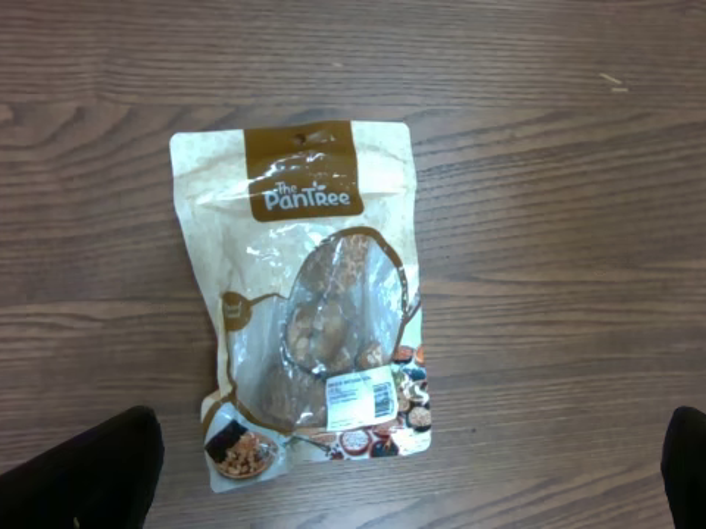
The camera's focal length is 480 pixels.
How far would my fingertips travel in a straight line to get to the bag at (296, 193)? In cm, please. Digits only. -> 22.6
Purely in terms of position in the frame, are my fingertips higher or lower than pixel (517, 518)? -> higher
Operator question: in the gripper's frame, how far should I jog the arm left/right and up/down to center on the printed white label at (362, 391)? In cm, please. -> left: 2.8, down: 13.9
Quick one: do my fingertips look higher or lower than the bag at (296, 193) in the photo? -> lower
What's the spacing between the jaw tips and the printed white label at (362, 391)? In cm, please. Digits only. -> 22.5
